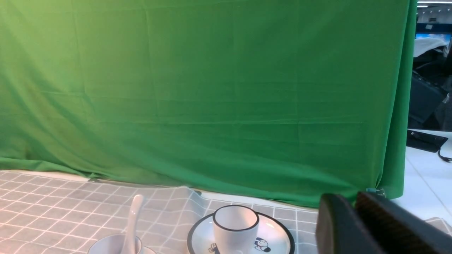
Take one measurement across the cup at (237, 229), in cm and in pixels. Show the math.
Actual size ~ 7.0 cm
Edge pixels: (213, 229), (257, 229)
Apparent size = 257 - 213 = 44 px
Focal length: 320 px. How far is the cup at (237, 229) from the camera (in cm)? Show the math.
Depth = focal length * actual size / apparent size = 320 * 7.0 / 44 = 50.9 cm
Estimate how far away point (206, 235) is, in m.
0.603
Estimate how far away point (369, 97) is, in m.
0.619
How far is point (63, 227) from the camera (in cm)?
62.3
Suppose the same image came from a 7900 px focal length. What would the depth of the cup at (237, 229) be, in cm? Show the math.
Depth = focal length * actual size / apparent size = 7900 * 7.0 / 44 = 1256.8 cm
